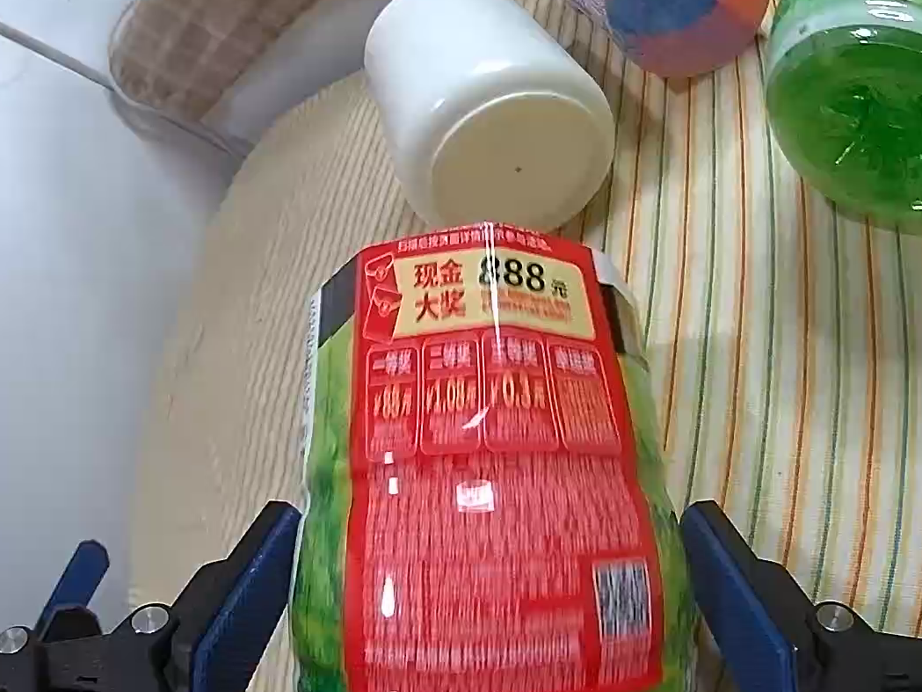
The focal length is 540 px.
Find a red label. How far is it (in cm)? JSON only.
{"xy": [492, 514], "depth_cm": 7.8}
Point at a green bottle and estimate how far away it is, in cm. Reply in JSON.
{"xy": [888, 66], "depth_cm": 6.2}
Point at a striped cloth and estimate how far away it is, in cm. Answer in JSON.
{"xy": [853, 444], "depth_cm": 10.1}
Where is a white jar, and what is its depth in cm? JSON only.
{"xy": [492, 101], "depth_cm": 11.5}
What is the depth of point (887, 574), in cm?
8.6
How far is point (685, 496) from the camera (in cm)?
12.4
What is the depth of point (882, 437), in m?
0.10
